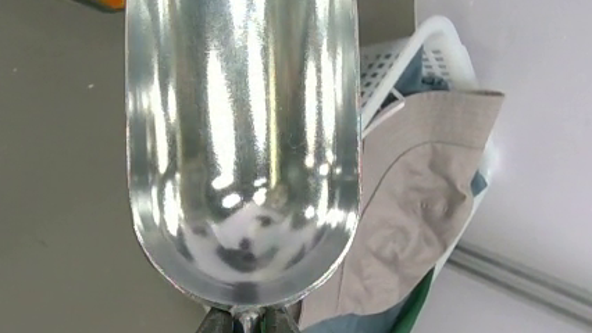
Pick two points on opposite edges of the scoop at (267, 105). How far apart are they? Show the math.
Actual size ≈ 5.0 cm
Endpoints: (127, 107), (357, 104)
Size in pixels = √((357 − 127)² + (107 − 104)²) = 230 px
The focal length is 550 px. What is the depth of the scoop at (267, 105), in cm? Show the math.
Depth = focal length × actual size / size in pixels = 550 × 5.0 / 230 = 12.0 cm
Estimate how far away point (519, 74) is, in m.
0.548
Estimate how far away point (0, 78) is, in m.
0.338
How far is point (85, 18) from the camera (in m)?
0.359
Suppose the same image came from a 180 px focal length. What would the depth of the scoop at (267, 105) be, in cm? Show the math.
Depth = focal length × actual size / size in pixels = 180 × 5.0 / 230 = 3.9 cm
